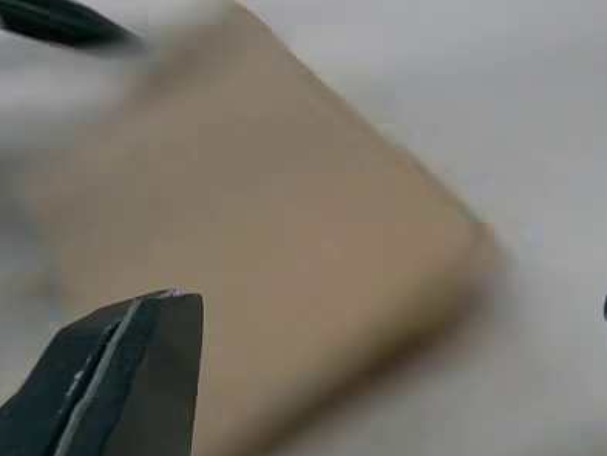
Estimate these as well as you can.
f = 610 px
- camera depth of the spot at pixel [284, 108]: 0.270 meters
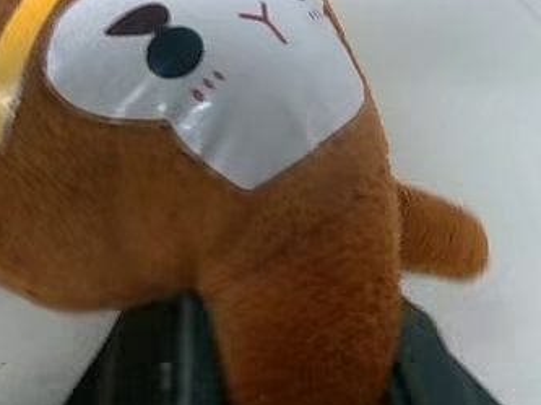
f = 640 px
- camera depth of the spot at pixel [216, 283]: 0.075 meters
